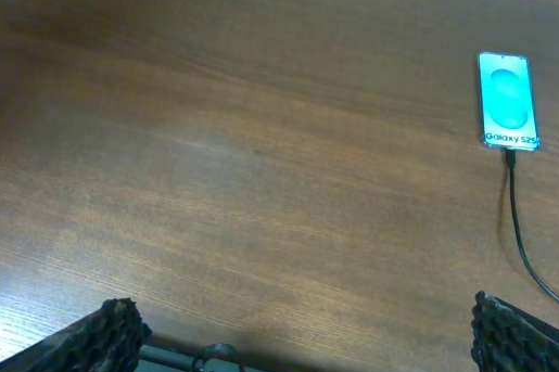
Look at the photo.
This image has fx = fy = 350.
Would you mind estimating how wide the phone is?
A) 4.5 centimetres
B) 6.9 centimetres
-> B) 6.9 centimetres
